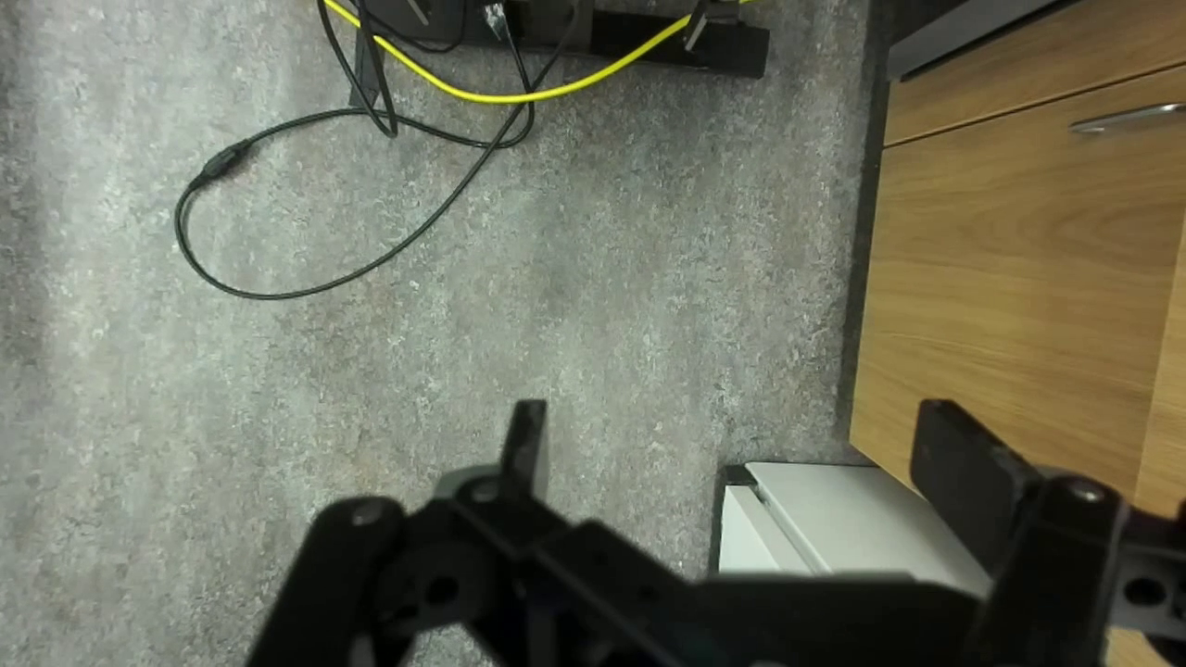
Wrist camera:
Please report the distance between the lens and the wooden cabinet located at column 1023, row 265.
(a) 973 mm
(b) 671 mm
(b)
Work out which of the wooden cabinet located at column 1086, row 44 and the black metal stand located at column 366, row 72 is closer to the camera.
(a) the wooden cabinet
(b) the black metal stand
(a)
